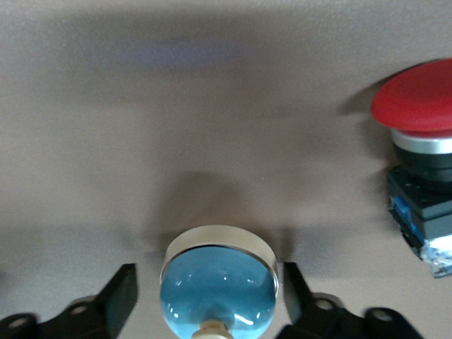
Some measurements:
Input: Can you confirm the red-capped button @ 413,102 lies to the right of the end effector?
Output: yes
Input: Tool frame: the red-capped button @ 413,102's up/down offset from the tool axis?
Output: For the arm to point straight at the red-capped button @ 413,102, its up/down shift in the gripper's own frame is 0.089m up.
